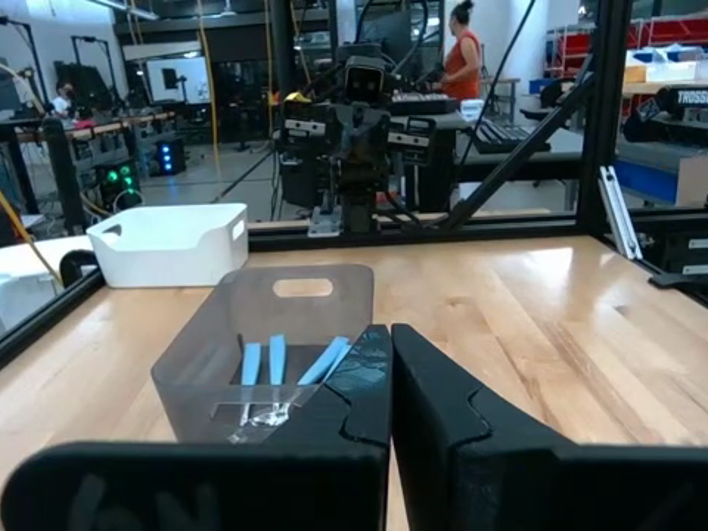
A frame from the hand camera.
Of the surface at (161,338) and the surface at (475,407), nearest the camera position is the surface at (475,407).
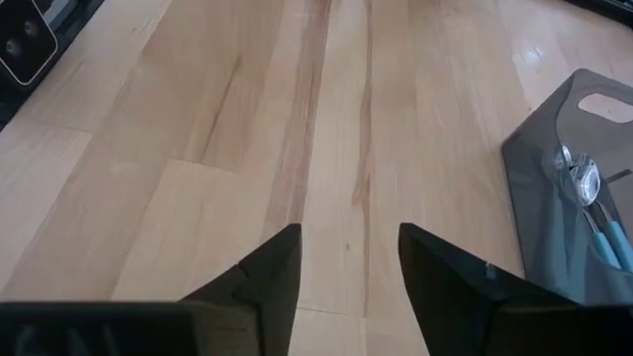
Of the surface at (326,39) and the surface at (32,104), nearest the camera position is the surface at (32,104).
